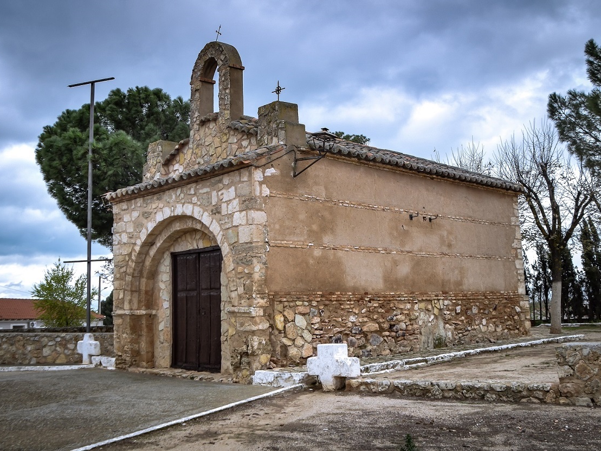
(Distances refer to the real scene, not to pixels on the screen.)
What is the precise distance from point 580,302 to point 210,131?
1689 cm

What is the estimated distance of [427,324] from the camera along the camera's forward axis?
1224cm

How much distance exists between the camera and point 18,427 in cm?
679

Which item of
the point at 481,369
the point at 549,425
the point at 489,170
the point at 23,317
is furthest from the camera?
the point at 23,317

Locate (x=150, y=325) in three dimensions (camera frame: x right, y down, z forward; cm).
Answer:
(-304, 202, 1256)

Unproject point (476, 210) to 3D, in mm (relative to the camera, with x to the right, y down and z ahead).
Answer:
(3984, -339, 14106)

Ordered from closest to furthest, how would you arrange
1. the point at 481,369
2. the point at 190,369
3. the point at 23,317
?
the point at 481,369, the point at 190,369, the point at 23,317

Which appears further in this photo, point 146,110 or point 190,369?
point 146,110

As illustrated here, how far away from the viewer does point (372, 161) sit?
460 inches

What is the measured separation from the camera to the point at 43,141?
24.5 metres

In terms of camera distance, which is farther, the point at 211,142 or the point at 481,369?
the point at 211,142

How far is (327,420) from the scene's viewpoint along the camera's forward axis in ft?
21.8

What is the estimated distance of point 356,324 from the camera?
10902 mm

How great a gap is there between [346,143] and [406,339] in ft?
13.5

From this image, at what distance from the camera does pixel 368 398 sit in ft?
25.5

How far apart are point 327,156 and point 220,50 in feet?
10.4

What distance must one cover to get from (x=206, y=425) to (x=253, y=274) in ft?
10.7

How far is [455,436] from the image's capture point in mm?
5711

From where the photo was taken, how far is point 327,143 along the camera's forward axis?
1106 cm

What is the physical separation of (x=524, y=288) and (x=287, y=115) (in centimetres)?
788

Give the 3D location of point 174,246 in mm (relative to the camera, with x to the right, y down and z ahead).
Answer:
(-2485, 423, 12266)

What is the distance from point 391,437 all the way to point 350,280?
5.29 m

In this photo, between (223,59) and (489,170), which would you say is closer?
(223,59)
